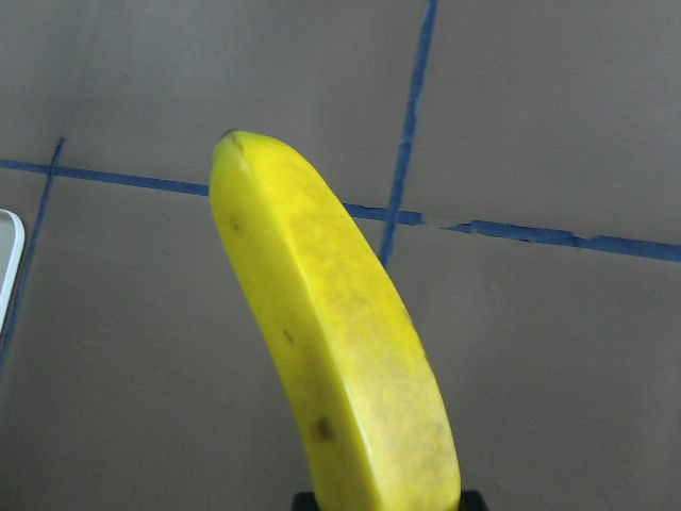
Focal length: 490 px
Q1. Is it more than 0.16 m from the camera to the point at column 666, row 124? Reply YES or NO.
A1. YES

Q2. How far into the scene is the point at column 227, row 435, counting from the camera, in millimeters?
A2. 402 mm or so.

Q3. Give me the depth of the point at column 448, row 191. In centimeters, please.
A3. Depth: 36.2 cm.

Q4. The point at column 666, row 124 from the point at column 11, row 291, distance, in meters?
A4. About 0.621 m apart.

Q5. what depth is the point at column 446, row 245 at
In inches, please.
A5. Roughly 14.0 in from the viewpoint.

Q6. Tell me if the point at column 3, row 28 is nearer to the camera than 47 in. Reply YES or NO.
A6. YES

